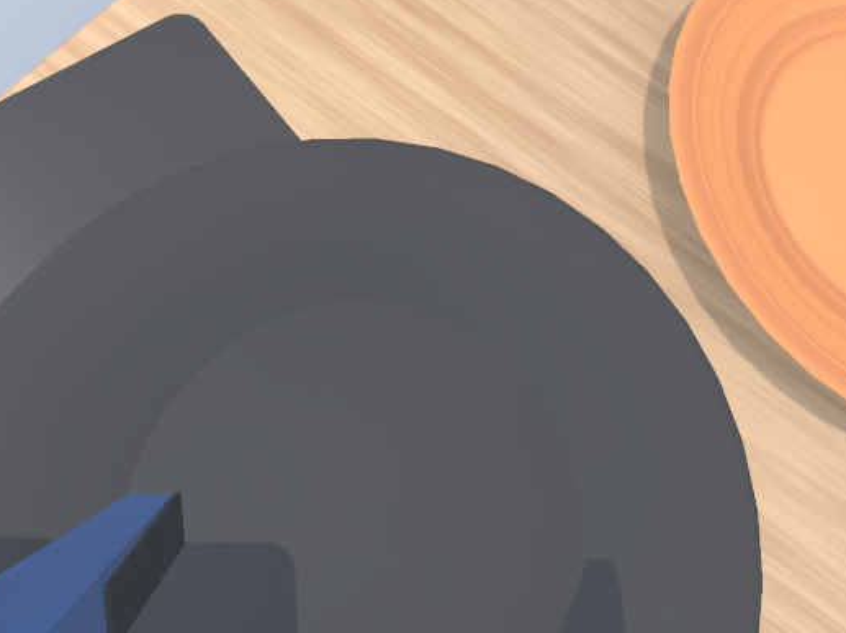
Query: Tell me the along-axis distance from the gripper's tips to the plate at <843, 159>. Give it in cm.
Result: about 20.7 cm
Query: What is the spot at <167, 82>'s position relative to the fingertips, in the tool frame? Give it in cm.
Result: 11.9 cm to the left, 5.8 cm up, 16.7 cm forward
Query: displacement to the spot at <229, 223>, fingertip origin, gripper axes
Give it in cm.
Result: 8.9 cm to the left, 1.7 cm up, 13.0 cm forward
